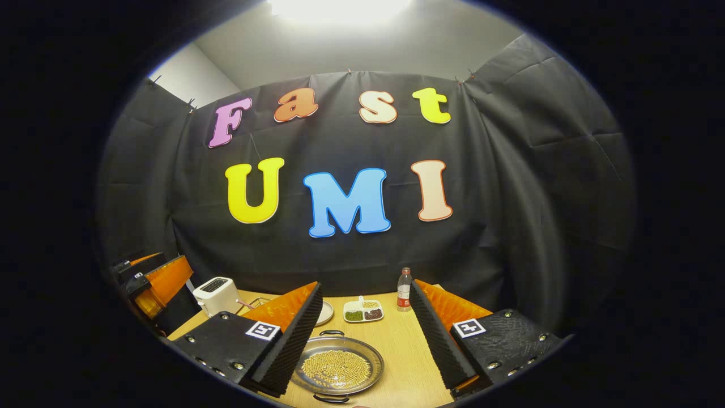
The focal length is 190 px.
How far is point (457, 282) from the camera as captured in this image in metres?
0.780

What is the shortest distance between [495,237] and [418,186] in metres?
0.505

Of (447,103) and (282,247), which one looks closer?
(282,247)

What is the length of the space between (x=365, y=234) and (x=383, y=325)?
432mm

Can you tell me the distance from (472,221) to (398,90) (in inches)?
35.47

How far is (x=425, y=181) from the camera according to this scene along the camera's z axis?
2.550ft

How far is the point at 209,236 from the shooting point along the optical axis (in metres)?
0.691

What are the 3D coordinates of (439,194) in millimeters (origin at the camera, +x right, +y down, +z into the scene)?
(347, -73, 781)

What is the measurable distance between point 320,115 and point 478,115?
90.2cm

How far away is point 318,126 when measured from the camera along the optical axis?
0.756 metres

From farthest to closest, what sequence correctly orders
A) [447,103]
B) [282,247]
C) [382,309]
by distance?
[447,103]
[282,247]
[382,309]

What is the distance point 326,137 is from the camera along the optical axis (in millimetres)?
758

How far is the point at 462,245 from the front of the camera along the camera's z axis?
2.552 ft

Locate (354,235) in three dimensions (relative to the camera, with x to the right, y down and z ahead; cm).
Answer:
(-3.8, 12.8, 75.6)

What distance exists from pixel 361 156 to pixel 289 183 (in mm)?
342

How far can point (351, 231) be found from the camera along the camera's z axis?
29.73 inches

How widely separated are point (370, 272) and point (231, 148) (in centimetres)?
99.8

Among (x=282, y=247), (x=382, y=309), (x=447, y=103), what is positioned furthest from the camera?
(x=447, y=103)

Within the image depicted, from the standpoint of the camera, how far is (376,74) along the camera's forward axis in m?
0.795

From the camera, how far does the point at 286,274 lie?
736 mm

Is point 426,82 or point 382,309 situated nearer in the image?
point 382,309

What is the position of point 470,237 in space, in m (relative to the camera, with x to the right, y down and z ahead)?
(0.526, 0.159, 0.775)
